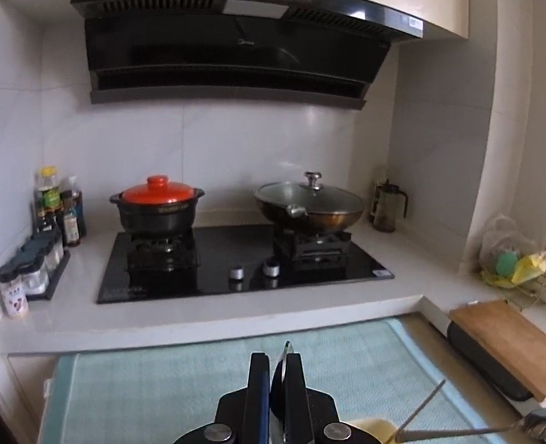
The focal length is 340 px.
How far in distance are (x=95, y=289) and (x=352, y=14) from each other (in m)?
0.923

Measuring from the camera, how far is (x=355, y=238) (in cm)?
115.6

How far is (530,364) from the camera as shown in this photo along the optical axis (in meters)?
0.518

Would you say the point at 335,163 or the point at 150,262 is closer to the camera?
the point at 150,262

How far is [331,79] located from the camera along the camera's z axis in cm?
105.4

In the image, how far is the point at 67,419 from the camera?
17.25 inches

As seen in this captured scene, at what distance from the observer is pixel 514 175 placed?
905mm

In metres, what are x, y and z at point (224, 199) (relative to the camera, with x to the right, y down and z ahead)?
(-0.168, -0.079, 1.207)

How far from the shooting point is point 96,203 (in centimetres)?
106.6

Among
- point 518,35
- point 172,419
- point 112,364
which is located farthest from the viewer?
point 518,35

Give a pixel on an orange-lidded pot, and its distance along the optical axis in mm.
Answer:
[157,205], 792 mm

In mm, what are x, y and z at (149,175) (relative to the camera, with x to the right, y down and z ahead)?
(-409, -165, 1099)

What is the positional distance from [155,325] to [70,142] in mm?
731

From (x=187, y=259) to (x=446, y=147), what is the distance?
0.866 m

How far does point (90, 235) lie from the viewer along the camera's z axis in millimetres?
1036

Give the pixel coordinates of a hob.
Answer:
(242, 264)

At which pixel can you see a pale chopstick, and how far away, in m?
(422, 406), 0.530 m

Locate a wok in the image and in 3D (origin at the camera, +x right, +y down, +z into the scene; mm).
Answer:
(309,208), at (91, -35, 872)

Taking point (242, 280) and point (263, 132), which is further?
point (263, 132)

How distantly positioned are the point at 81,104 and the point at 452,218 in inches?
48.61

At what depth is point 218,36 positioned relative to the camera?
0.853 meters
